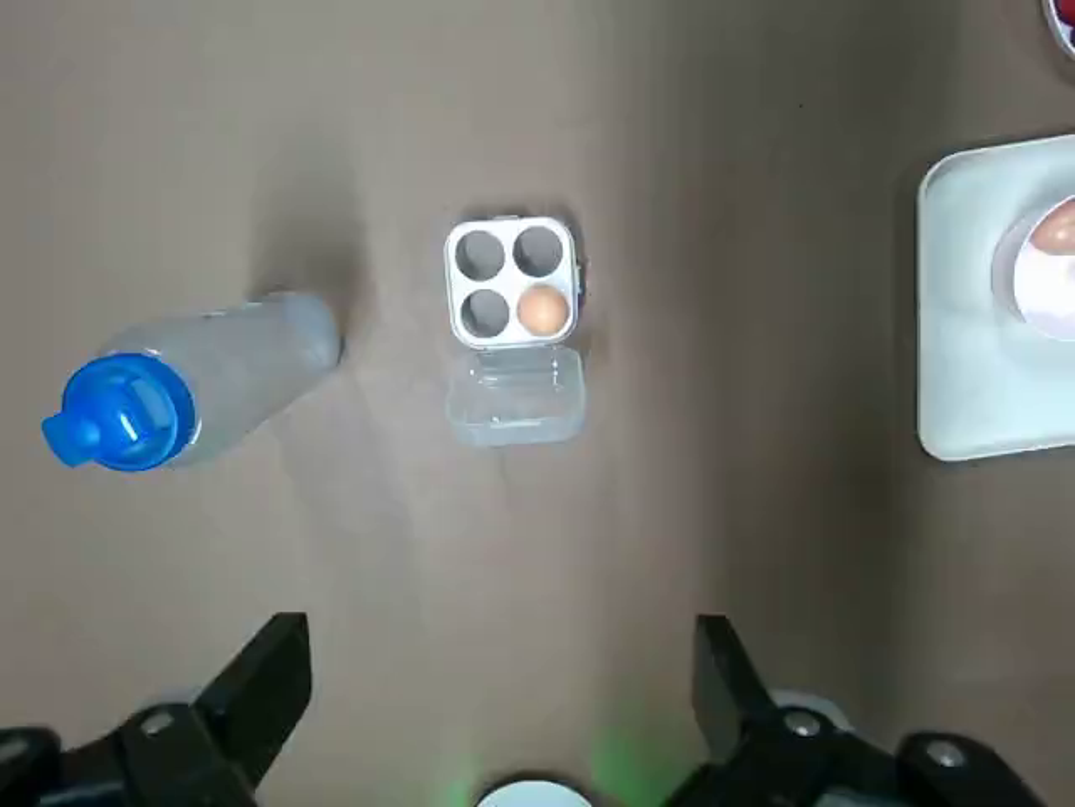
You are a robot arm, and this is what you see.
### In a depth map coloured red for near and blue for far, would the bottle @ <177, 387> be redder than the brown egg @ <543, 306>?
yes

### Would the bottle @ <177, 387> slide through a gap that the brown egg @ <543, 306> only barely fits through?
no

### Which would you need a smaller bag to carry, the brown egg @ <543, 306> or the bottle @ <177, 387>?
the brown egg

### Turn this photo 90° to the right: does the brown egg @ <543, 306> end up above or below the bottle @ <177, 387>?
below

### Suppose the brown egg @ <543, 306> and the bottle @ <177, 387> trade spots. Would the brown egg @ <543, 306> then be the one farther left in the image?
yes

